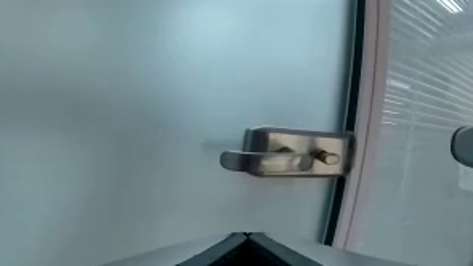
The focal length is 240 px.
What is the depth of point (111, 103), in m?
0.27
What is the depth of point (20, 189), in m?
0.23
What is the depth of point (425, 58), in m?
0.46
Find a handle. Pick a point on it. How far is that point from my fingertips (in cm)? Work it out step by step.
Where the fingertips would meet: at (257, 225), depth ≈ 11.0 cm
Handle: at (282, 156), depth ≈ 32.9 cm
Ahead = object depth - fingertip depth = 32.9 - 11.0 = 21.9 cm
Right of the fingertips ≈ 5.0 cm
Down from the fingertips ≈ 0.4 cm
Total distance = sqrt(ahead^2 + right^2 + down^2) = sqrt(21.9^2 + 5.0^2 + 0.4^2) = 22.5 cm
